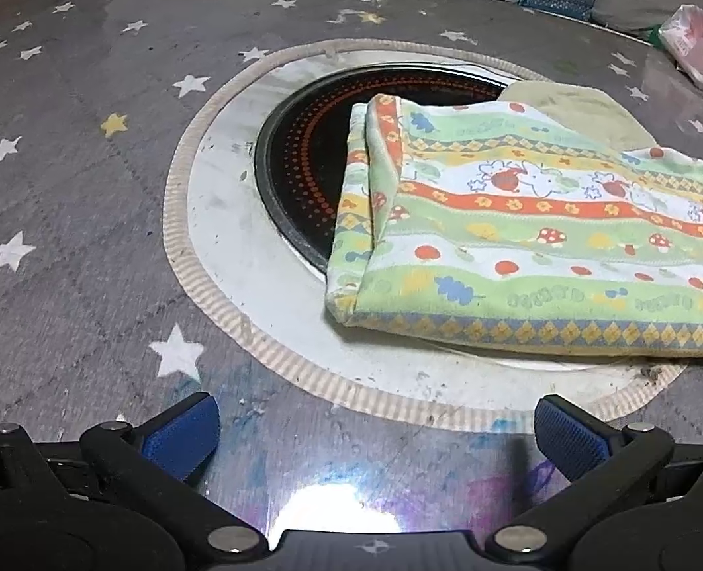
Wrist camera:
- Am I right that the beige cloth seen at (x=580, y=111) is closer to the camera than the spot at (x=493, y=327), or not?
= no
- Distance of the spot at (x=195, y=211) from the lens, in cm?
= 22.3
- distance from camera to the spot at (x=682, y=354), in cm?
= 18.5
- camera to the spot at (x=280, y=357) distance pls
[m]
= 0.179
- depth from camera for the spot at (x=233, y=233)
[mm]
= 218
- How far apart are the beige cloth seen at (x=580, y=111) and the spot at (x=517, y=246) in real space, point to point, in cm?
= 17.4
